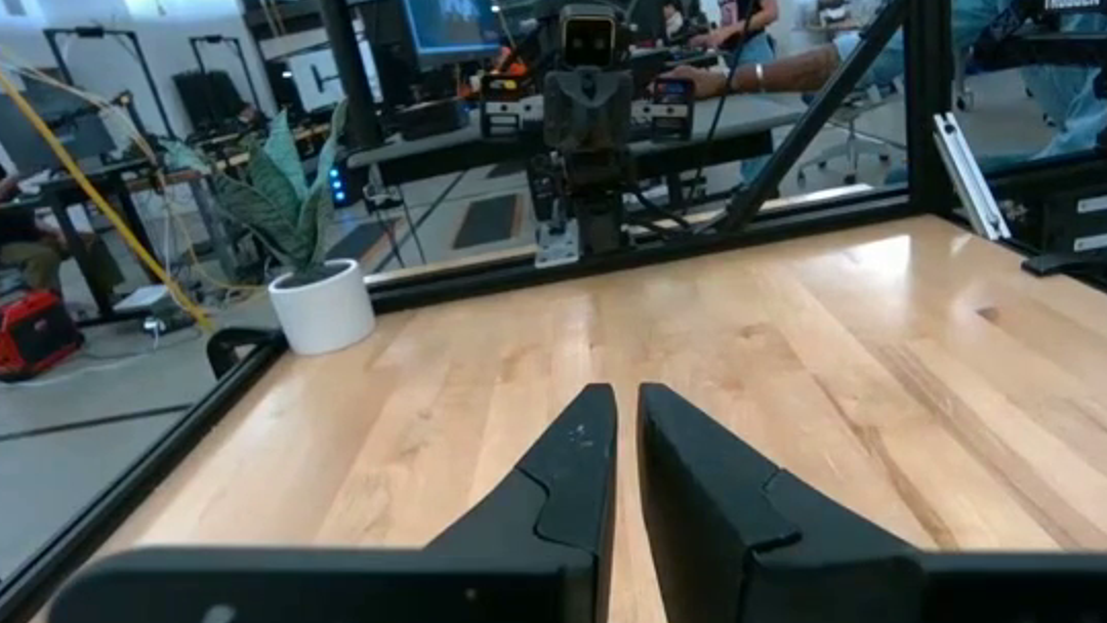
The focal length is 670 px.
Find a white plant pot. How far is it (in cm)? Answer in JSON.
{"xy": [324, 310], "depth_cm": 69.4}
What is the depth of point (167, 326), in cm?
419.8
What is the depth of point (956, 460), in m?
0.357
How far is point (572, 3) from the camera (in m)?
0.578
